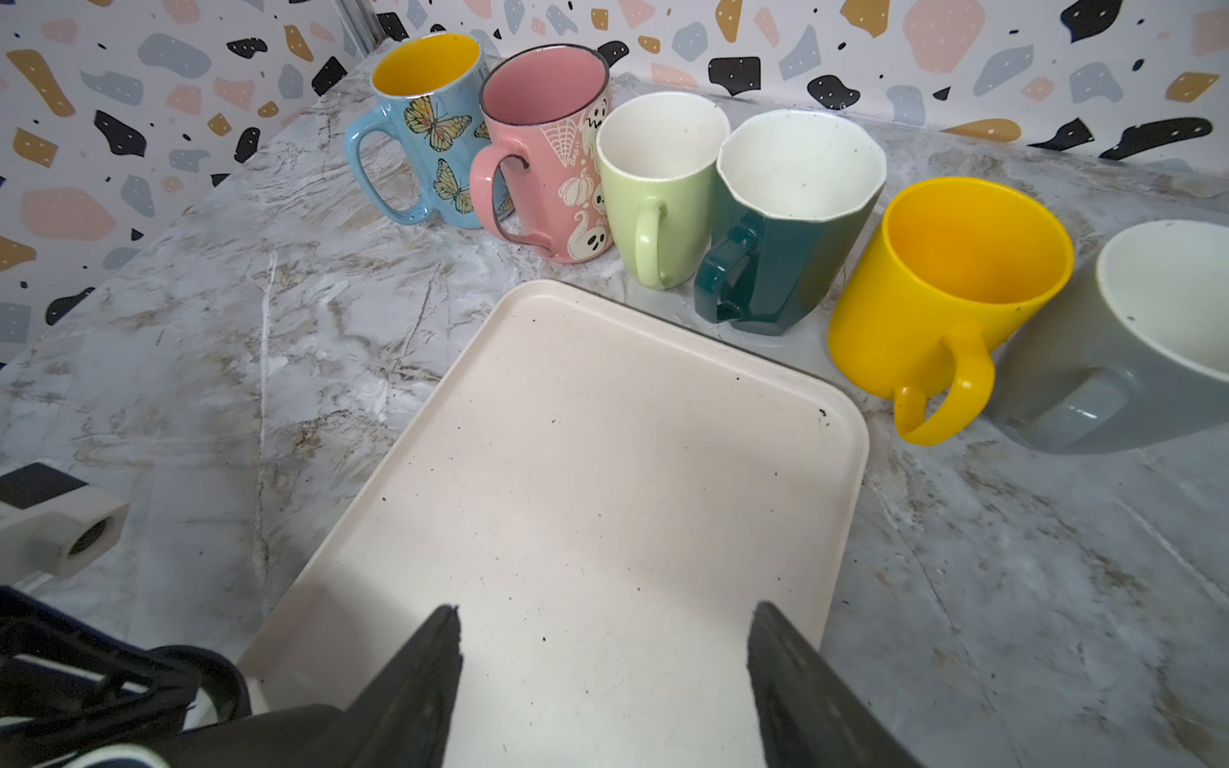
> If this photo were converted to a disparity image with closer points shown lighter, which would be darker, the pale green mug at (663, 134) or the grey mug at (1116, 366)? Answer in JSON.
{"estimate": "the pale green mug"}
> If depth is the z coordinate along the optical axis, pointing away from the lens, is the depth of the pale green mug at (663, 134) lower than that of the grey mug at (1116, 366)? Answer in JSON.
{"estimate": "no"}
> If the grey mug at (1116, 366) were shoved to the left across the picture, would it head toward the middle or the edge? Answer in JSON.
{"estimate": "the middle"}
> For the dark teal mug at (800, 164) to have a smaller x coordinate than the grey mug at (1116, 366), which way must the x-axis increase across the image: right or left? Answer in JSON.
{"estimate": "right"}
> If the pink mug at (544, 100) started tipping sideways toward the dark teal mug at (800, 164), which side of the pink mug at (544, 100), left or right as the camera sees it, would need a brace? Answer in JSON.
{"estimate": "right"}
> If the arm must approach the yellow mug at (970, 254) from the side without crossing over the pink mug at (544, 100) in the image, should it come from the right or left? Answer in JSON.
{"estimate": "right"}
